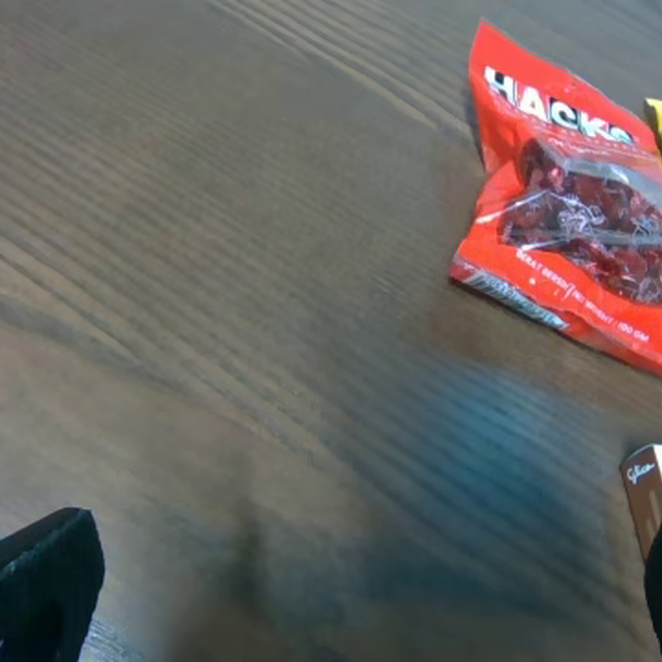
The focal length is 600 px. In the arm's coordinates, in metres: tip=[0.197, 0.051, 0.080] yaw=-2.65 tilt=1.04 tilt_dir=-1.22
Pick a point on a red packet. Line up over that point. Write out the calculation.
Red packet: at (569, 249)
Where the gripper would land: (288, 614)
Error right in the picture: about 0.092 m
Error up in the picture: about 0.127 m
Picture right, in the arm's axes = (cos(yaw), sin(yaw)) = (cos(-2.65), sin(-2.65)) = (-0.882, -0.472)
Picture up, in the arm's axes = (-sin(yaw), cos(yaw)) = (0.472, -0.882)
Move = error right * picture right + error up * picture up = 0.092 * (-0.882, -0.472) + 0.127 * (0.472, -0.882) = (-0.021, -0.155) m
New position = tip + move = (0.197, 0.051) + (-0.021, -0.155) = (0.176, -0.104) m
Length of the move = sqrt((-0.021)^2 + (-0.155)^2) = 0.156 m
Lined up already (within 0.02 m)? 0.156 >= 0.02, so no
